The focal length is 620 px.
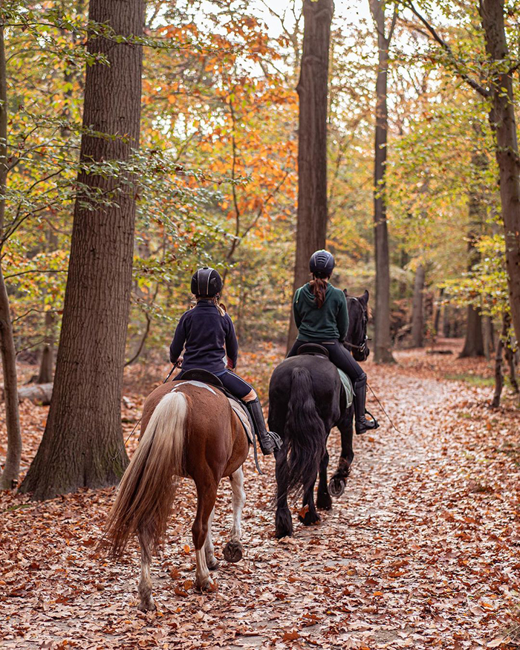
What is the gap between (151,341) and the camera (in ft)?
52.7

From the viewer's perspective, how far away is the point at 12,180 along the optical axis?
10.1 m

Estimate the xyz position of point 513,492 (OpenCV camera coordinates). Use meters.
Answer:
(3.26, 2.15, 8.02)

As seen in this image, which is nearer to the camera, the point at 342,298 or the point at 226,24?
the point at 342,298

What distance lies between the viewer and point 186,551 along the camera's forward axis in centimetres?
627

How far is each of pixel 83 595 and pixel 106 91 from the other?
607 centimetres

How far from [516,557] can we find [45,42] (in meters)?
7.64

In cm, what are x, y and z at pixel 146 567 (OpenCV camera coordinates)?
(-87, 187, 481)

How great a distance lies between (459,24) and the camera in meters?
11.9

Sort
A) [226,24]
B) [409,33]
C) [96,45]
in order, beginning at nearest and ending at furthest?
[96,45] < [226,24] < [409,33]

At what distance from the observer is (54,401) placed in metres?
8.11

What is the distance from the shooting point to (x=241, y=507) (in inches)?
239

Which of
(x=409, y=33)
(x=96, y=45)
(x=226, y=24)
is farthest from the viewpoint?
(x=409, y=33)

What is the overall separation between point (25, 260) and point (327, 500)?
24.4ft

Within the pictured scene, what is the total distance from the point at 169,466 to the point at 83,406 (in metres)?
3.63

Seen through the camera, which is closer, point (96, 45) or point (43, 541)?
point (43, 541)

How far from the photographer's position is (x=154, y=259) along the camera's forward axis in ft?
32.3

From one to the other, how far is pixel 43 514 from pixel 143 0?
22.2ft

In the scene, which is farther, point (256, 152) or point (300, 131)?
point (256, 152)

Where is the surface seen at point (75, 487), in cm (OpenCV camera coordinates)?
(-232, 204, 784)

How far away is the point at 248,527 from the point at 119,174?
4.34m

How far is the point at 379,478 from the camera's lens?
9.38 meters

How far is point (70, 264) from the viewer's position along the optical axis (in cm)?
815
